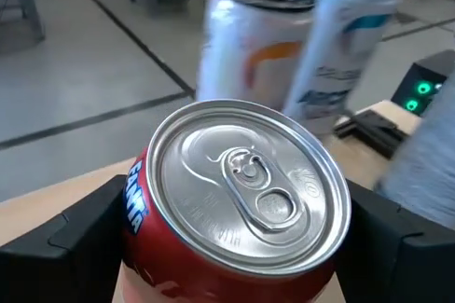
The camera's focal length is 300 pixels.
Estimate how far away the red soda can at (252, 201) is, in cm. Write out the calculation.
Actual span ≈ 6.1 cm
Opposite edges: (124, 201), (350, 201)
Span in pixels = 350 - 124 = 226 px
Depth = focal length × actual span / span in pixels = 300 × 6.1 / 226 = 8.1 cm
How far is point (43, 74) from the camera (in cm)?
225.3
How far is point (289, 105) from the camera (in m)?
0.243
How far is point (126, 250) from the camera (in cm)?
8.6
